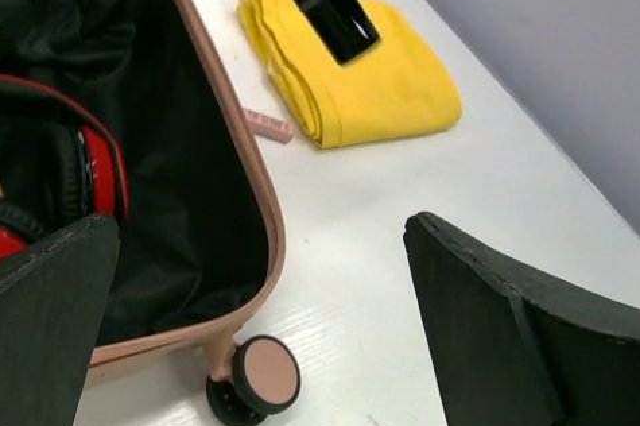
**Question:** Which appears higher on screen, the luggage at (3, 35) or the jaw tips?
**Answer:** the luggage at (3, 35)

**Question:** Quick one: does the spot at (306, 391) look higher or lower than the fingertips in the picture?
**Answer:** lower

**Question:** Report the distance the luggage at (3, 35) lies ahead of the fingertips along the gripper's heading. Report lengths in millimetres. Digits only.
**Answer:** 320

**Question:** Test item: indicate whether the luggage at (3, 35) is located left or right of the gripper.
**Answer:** left

